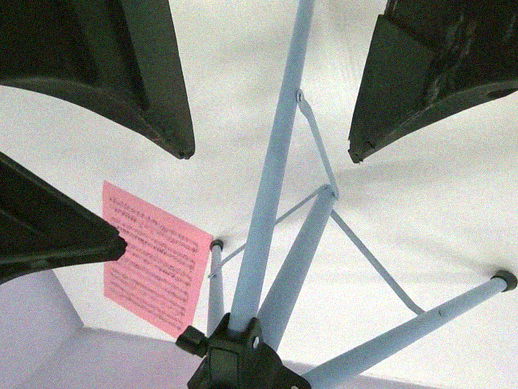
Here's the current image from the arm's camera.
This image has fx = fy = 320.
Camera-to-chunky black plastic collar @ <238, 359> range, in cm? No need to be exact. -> 14cm
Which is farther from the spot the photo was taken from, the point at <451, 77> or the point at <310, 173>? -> The point at <310, 173>
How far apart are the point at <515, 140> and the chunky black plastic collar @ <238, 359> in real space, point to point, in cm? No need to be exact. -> 31cm
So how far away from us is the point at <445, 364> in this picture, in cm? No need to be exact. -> 41cm
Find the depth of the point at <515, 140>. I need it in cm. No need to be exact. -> 28cm
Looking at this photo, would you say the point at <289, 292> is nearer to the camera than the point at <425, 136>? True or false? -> True
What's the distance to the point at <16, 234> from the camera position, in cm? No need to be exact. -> 17cm
